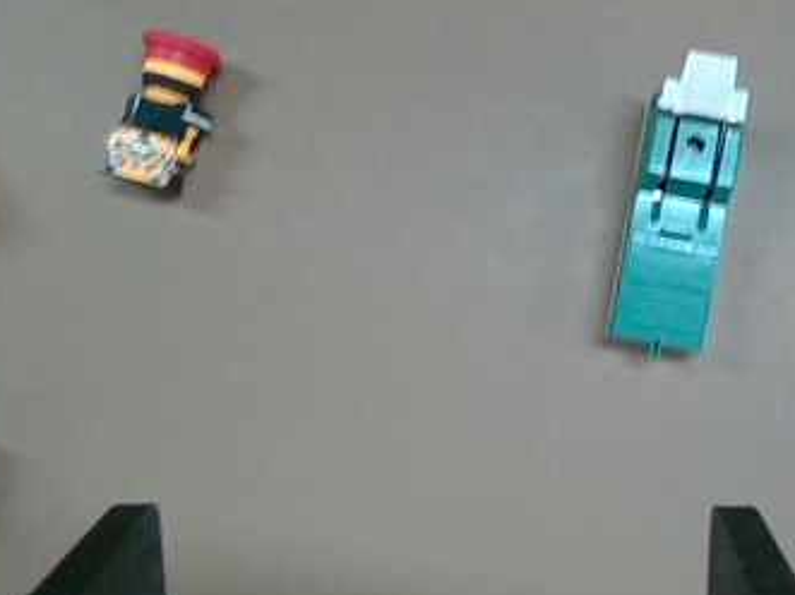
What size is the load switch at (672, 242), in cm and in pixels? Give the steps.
True span: about 13.6 cm
Edges: (653, 351), (708, 53)
Span in the image = sqrt((708 - 653)^2 + (351 - 53)^2) = 303 px
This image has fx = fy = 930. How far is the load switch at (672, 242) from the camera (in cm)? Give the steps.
Distance = focal length * true span / span in the image = 930 * 13.6 / 303 = 41.7 cm
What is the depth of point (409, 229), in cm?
46.5
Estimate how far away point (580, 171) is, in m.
0.467
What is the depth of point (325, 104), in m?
0.476
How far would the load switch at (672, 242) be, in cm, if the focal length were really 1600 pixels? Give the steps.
Distance = focal length * true span / span in the image = 1600 * 13.6 / 303 = 71.8 cm
